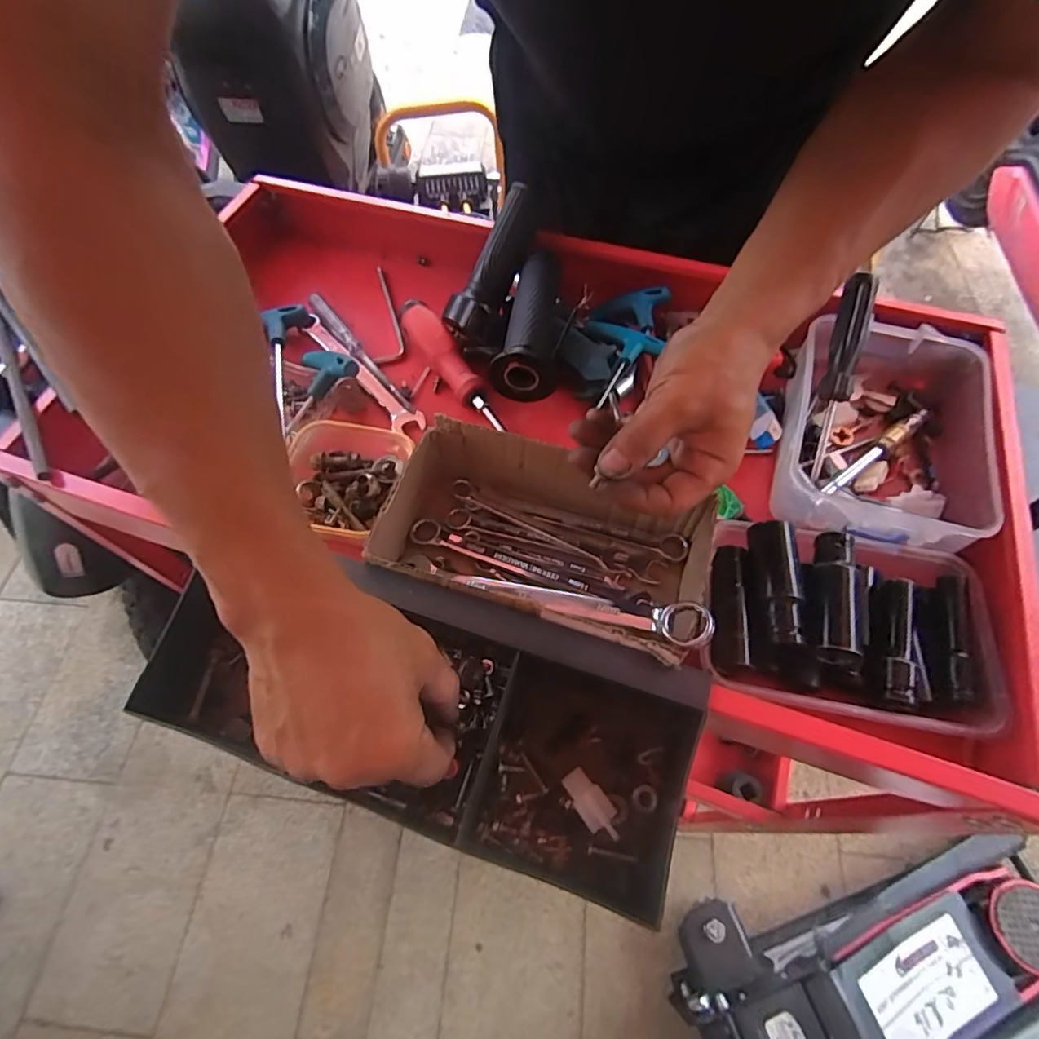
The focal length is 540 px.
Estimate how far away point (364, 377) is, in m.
0.46
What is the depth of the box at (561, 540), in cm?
34.9
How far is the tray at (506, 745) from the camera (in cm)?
30.8
